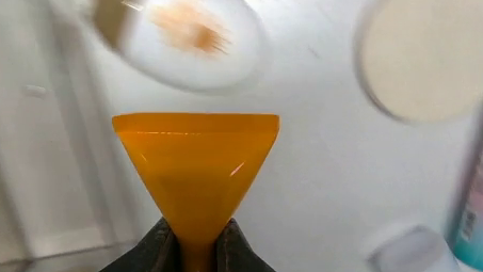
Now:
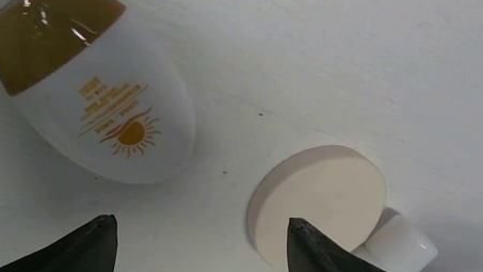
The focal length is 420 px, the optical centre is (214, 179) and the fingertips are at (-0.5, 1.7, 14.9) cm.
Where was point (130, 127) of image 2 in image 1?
[202, 34]
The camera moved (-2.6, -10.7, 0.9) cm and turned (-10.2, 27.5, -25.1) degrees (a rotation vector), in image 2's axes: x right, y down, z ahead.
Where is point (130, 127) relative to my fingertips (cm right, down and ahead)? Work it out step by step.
In image 1: (202, 34)
Lens distortion: small
Without the rotation = (202, 34) rotated by (10.2, -27.5, 25.1) degrees = (76, -114)
Parallax in y = -114 − 127 = -241 px
Pixels from centre = -114 − 179 = -293 px
Depth = (focal length × move down − pixels from centre × move ahead) / parallax = (420 × (-10.7) − (-293) × 0.9) / (-241) = (-4494 − (-263.7)) / (-241) = -4230.3 / (-241) = 17.6 cm
Right of the camera = (x − centre x) × depth / focal length = (130 − 214) × 17.6 / 420 = -3.5 cm
Down from the camera = (y − centre y) × depth / focal length = (127 − 179) × 17.6 / 420 = -2.2 cm
Offset = (right, down, depth) − fingertips = (-3.5, -2.2, 17.6) − (-0.5, 1.7, 14.9) = (-3.0, -3.9, 2.7) cm
Between the fingers? no
